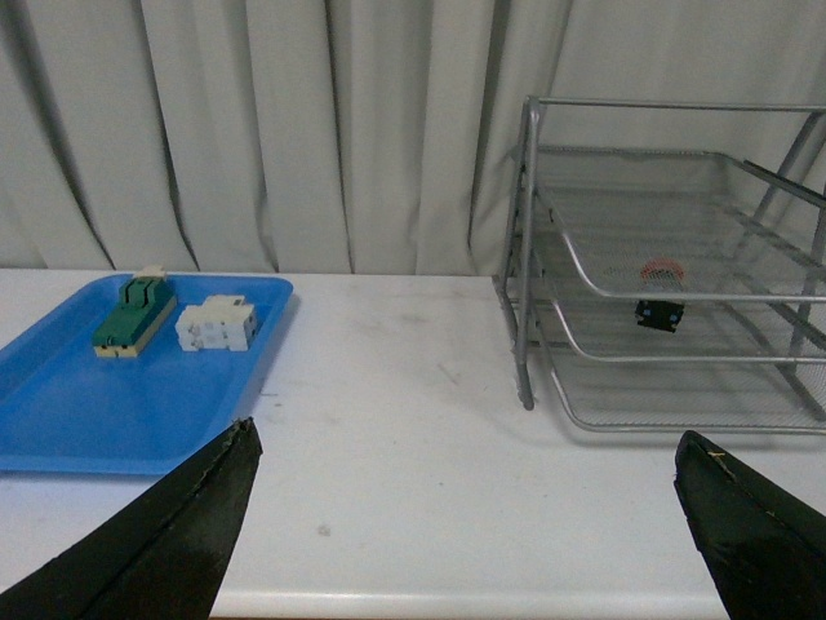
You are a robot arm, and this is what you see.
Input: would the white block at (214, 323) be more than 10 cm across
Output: no
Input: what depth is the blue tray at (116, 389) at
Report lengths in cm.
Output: That's 51.7 cm.
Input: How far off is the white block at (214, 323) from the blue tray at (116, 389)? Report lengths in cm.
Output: Estimated: 11.5 cm.
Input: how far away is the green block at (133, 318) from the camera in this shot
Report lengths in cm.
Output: Looks like 57.5 cm.
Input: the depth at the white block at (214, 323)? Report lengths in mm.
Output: 557 mm from the camera.
